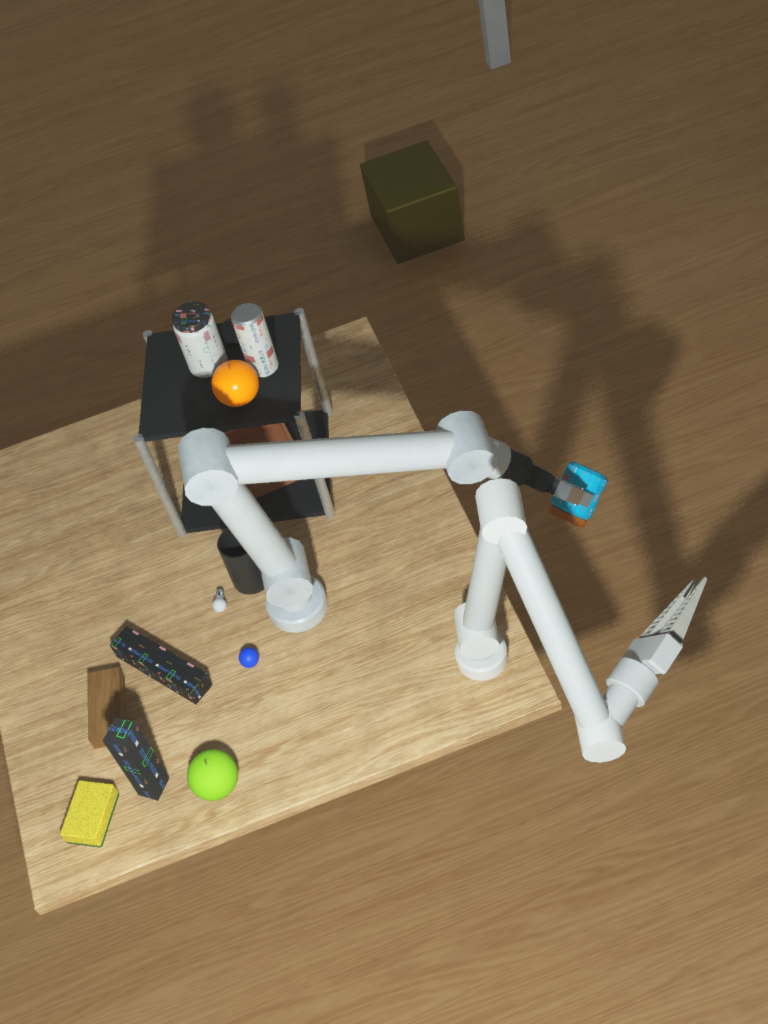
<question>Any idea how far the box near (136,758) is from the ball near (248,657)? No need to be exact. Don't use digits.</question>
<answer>One foot.</answer>
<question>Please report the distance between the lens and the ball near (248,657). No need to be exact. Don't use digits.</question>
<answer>Eight feet.</answer>
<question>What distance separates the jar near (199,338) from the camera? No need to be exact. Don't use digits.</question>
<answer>Eight feet.</answer>
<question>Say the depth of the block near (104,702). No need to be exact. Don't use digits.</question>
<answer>Eight feet.</answer>
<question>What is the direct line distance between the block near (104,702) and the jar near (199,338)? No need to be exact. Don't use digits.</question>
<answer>Two feet.</answer>
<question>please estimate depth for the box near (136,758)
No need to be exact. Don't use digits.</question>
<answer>Seven feet.</answer>
